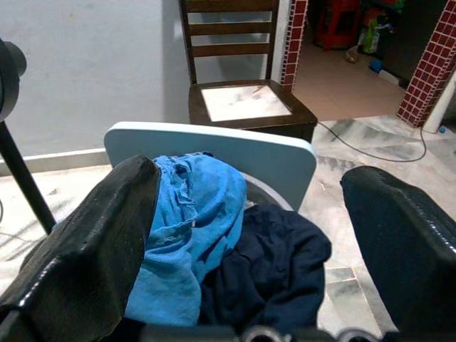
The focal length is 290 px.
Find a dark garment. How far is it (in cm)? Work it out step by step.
Position in the image: (268, 283)
Edge pixels: (253, 325), (282, 209)
Span in the image = √((282 - 253)² + (325 - 209)²) = 120 px
Actual span ≈ 15.0 cm
Distance = focal length × actual span / span in the image = 290 × 15.0 / 120 = 36.2 cm
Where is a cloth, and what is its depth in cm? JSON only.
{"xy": [216, 187], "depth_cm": 38.8}
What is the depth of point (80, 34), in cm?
107.4
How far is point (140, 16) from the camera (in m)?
1.081
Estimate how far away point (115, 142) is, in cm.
51.8
